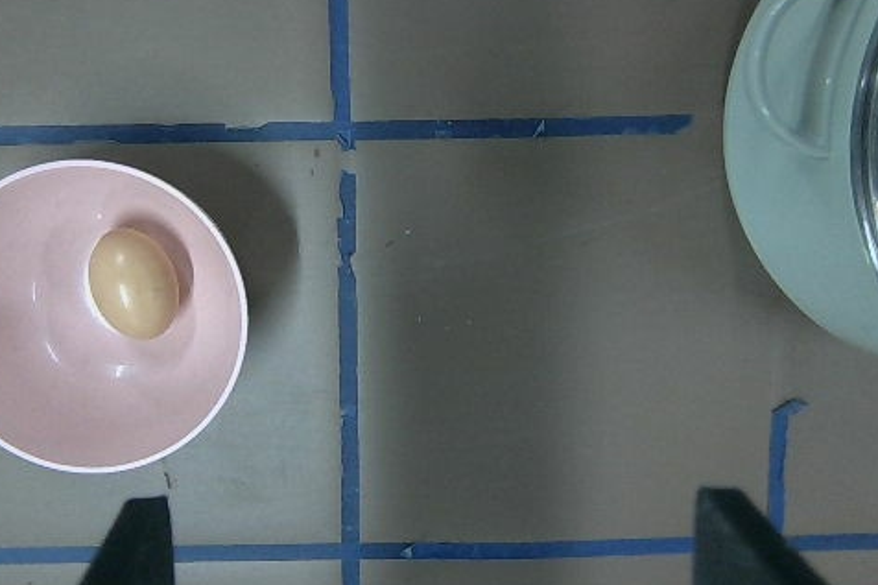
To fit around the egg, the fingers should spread 1.8 inches.
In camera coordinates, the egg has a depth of 16.7 inches.
